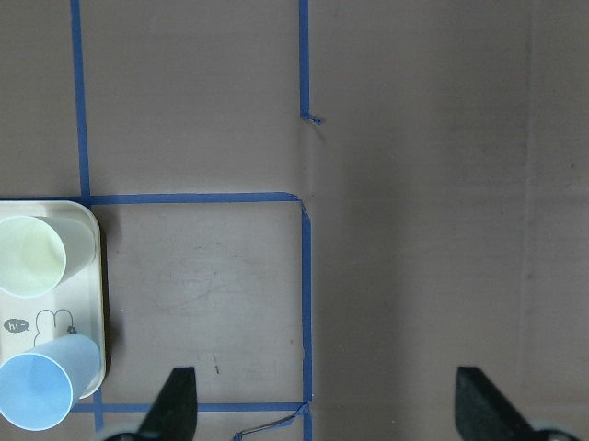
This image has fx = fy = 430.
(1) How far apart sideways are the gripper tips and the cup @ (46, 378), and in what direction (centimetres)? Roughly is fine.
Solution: 29 cm to the left.
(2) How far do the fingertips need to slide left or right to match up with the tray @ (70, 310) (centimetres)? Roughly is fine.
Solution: 27 cm to the left.
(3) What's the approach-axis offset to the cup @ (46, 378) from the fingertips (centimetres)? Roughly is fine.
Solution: ~28 cm.
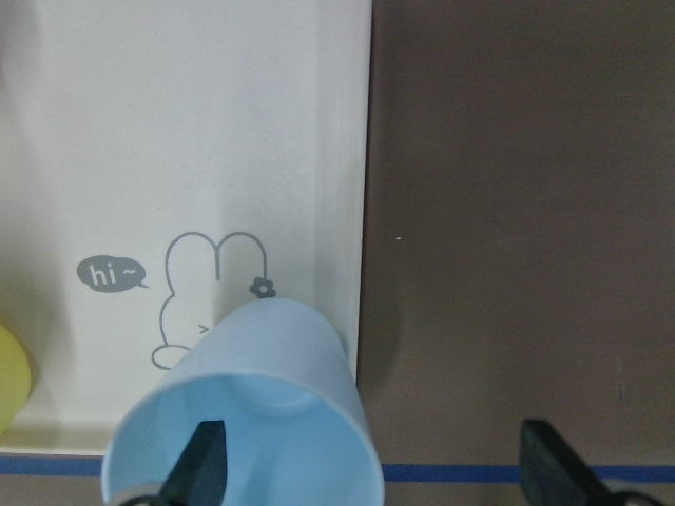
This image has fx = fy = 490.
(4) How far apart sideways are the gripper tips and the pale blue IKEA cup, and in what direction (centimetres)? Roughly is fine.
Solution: 3 cm to the left.
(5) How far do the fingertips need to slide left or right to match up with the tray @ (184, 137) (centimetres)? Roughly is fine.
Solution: 7 cm to the left.
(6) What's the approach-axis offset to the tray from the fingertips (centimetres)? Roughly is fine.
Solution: ~4 cm.
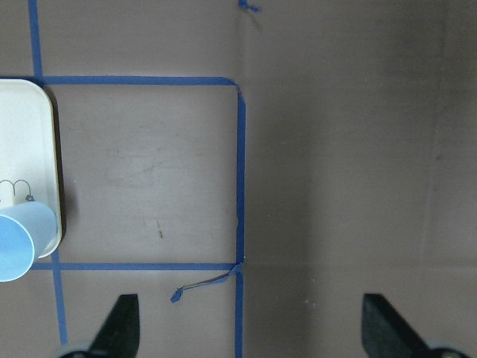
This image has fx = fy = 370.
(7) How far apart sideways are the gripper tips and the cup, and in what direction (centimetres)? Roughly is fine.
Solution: 28 cm to the left.
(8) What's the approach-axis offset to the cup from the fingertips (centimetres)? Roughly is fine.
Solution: ~28 cm.
